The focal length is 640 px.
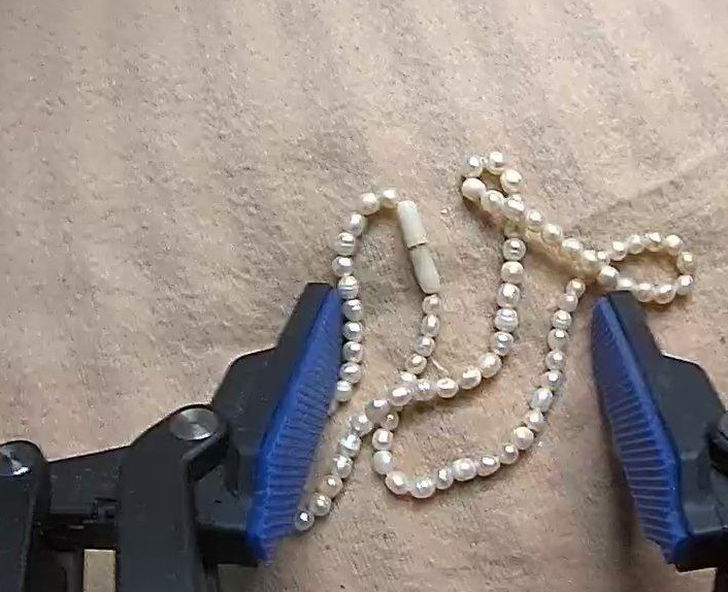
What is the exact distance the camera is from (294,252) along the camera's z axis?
0.125 meters

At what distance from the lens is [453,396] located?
0.117 metres

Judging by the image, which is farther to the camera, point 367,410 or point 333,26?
point 333,26

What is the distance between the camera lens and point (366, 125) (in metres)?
0.131

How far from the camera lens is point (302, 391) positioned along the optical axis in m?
0.099

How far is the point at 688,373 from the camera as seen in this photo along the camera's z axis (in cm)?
9.0

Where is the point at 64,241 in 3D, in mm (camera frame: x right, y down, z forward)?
(-65, -8, 127)

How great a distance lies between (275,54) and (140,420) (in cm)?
8.5

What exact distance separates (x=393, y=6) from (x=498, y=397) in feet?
0.300

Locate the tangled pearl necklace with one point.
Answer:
(429,322)

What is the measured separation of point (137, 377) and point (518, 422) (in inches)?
2.86

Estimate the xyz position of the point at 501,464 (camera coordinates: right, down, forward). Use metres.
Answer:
(0.024, 0.032, 0.113)

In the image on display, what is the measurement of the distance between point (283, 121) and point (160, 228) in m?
0.035

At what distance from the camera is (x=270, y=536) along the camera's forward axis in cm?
8.0

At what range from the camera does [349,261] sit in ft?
0.405

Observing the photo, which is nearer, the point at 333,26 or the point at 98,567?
the point at 98,567

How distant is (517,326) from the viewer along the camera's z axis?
11.8 centimetres

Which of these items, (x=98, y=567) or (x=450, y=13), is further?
(x=450, y=13)
